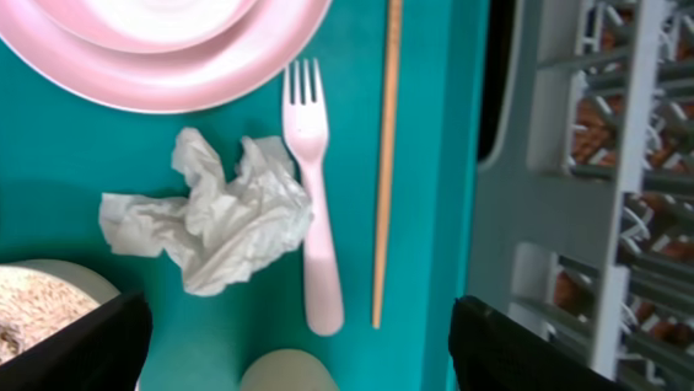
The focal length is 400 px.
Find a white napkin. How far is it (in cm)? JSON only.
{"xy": [225, 231], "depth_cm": 19.0}
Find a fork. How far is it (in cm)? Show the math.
Pixel: (305, 118)
Edge pixels: (299, 65), (329, 335)
Span in pixels = sqrt((329 - 299)^2 + (335 - 65)^2) = 272 px
Real span: about 15.8 cm
Distance = focal length * real span / span in pixels = 400 * 15.8 / 272 = 23.2 cm
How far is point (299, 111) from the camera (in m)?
0.222
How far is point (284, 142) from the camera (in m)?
0.229
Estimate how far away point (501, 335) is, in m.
0.074
